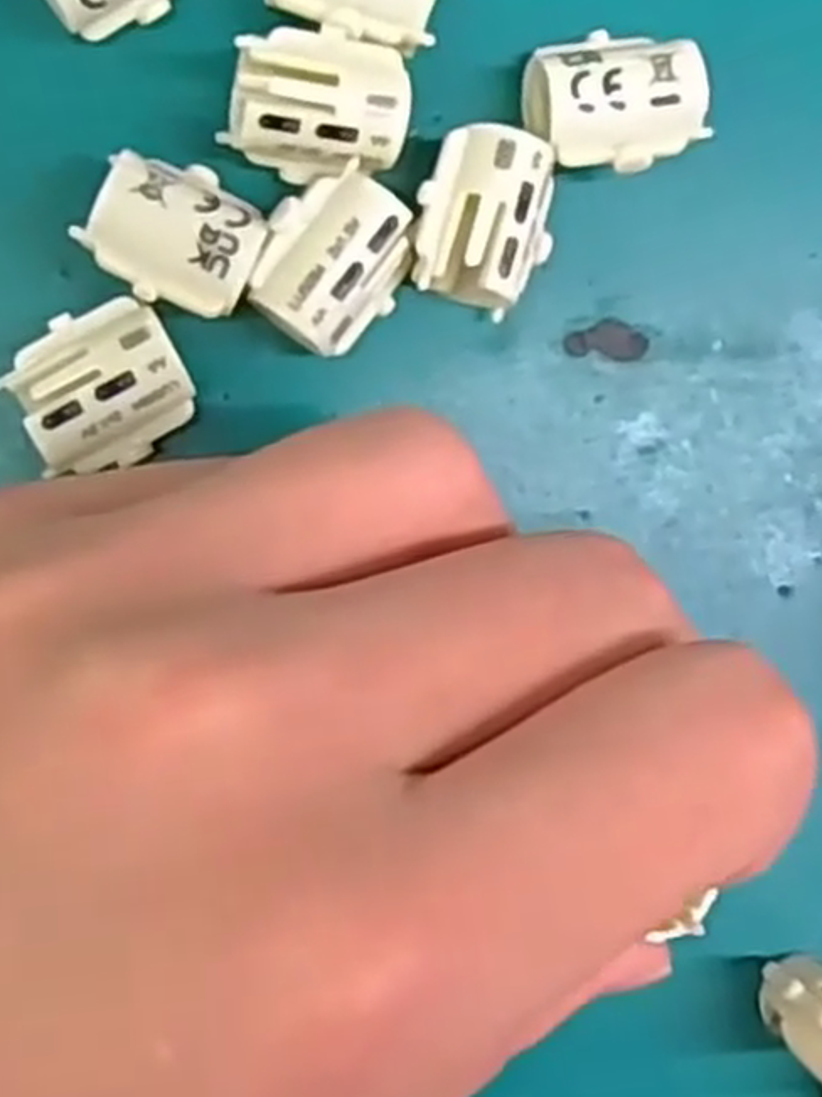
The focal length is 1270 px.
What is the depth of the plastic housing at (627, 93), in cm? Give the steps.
Edges: (520, 101), (711, 101)
True size ≈ 2.6 cm
Size in the image = 711 - 520 = 191 px
Distance from the camera = focal length · true size / size in the image = 1270 · 2.6 / 191 = 17.3 cm
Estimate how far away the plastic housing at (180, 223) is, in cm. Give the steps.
Edges: (99, 189), (250, 278)
True size ≈ 2.3 cm
Size in the image = √((250 - 99)² + (278 - 189)²) = 175 px
Distance from the camera = focal length · true size / size in the image = 1270 · 2.3 / 175 = 16.7 cm
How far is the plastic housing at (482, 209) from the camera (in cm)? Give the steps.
Edges: (494, 122), (494, 321)
True size ≈ 2.7 cm
Size in the image = 321 - 122 = 199 px
Distance from the camera = focal length · true size / size in the image = 1270 · 2.7 / 199 = 17.2 cm
